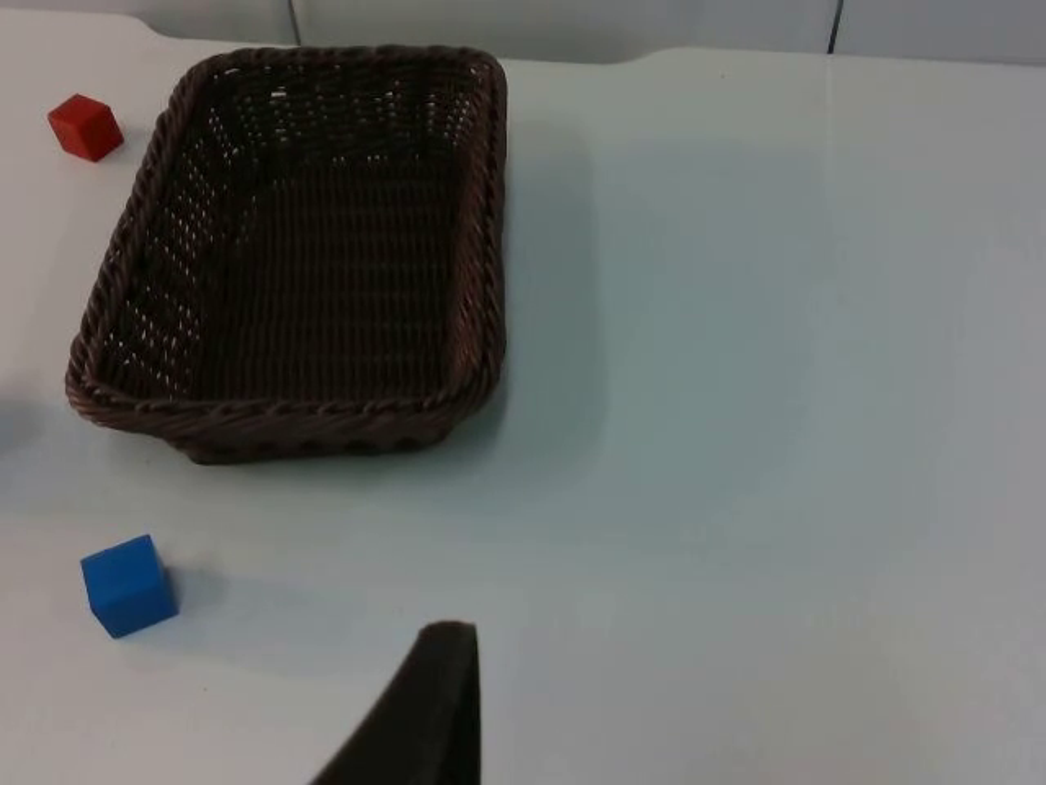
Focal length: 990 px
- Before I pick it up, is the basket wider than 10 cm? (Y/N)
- Y
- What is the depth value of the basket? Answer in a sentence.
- The photo places the basket at a depth of 51.0 cm.
